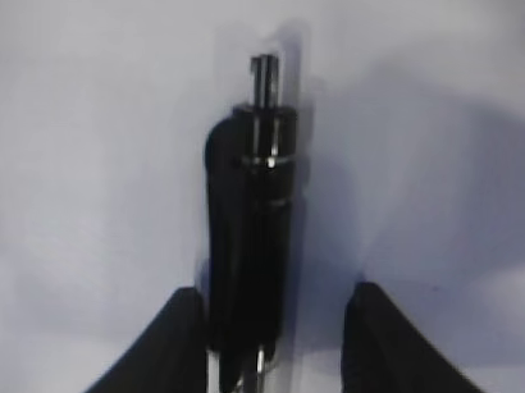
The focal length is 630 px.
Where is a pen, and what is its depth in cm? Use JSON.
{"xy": [251, 146], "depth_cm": 10.4}
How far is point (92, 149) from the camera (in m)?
0.119
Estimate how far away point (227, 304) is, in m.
0.113
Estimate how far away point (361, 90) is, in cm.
10.9
